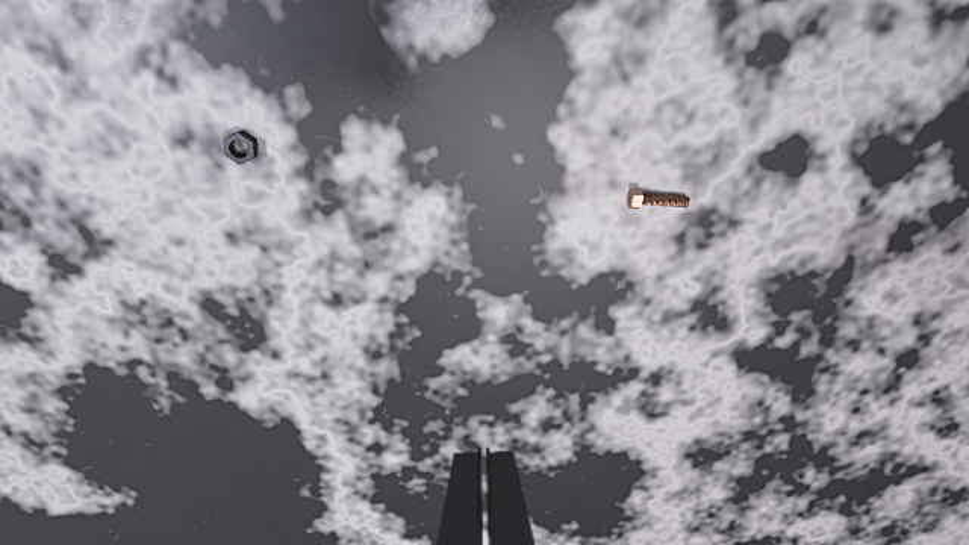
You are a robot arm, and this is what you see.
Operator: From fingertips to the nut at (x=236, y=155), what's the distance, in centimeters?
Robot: 20.9 cm in a straight line.
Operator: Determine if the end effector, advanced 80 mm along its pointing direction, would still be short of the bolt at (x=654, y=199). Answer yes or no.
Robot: yes
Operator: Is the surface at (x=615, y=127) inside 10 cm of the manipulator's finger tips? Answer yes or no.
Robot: no
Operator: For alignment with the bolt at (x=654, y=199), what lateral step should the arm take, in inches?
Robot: Roughly 3.3 in to the right.
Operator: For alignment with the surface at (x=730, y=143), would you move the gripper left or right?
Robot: The answer is right.
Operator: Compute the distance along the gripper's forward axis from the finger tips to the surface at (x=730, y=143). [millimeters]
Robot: 184 mm in the pointing direction.
